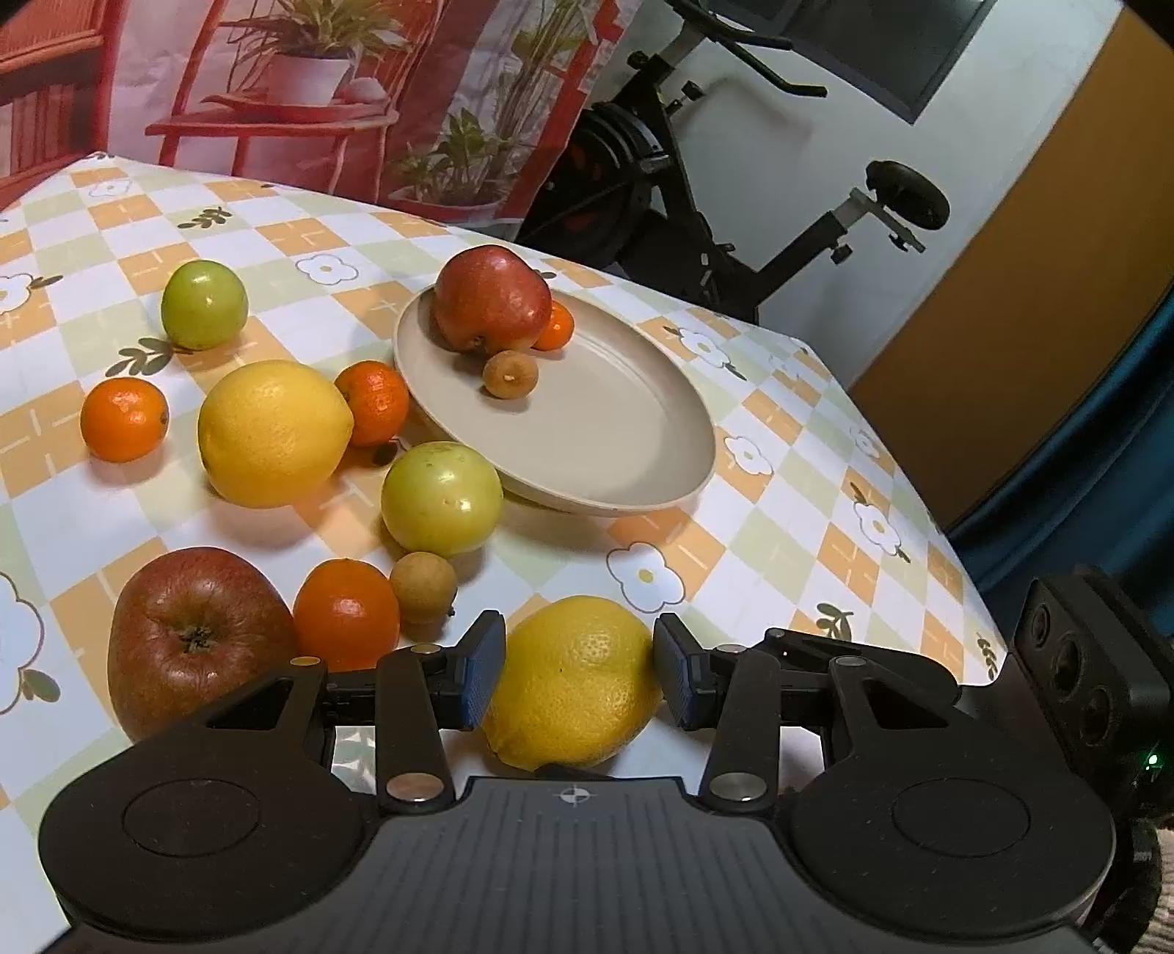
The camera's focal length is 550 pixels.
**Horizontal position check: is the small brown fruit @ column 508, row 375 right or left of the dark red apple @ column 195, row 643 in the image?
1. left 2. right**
2.

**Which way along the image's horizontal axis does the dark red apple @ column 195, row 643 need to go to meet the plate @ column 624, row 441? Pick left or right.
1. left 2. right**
2.

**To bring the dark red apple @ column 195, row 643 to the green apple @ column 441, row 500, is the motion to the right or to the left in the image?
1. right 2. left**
1.

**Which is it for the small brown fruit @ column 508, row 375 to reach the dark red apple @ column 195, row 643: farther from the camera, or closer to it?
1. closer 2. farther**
1.

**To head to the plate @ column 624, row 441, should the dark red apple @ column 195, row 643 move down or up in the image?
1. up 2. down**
1.

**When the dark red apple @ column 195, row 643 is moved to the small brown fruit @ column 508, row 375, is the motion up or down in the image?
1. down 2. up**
2.

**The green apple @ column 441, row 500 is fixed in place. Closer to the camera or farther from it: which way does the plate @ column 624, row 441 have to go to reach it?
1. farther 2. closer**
2.

